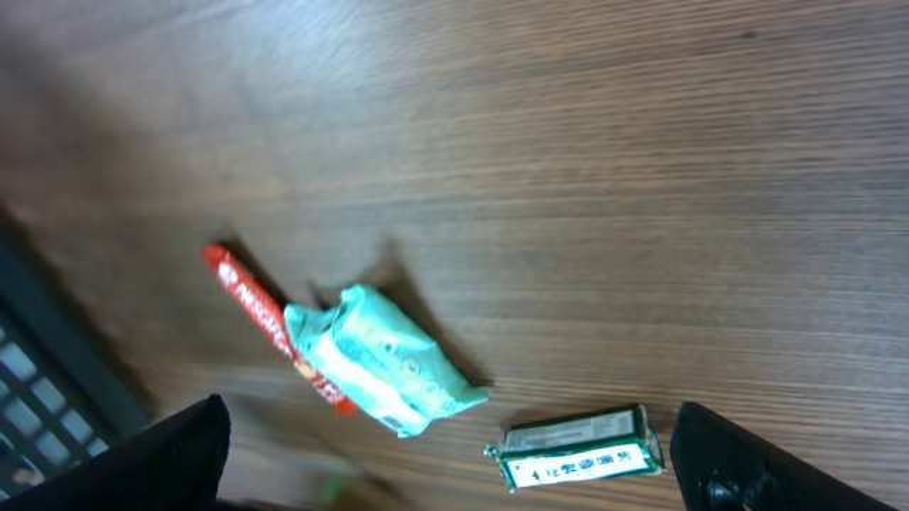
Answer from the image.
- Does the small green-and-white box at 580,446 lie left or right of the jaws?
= right
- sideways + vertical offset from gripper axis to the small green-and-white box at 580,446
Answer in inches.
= 3.0 to the right, 5.7 down
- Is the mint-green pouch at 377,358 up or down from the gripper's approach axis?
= down
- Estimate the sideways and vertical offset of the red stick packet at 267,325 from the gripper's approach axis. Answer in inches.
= 4.9 to the left, 4.1 down
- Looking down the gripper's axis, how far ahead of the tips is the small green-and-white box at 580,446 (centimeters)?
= 12.8
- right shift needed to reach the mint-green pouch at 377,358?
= no
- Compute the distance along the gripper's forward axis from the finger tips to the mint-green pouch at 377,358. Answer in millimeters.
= 147
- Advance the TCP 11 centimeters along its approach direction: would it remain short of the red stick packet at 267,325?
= yes
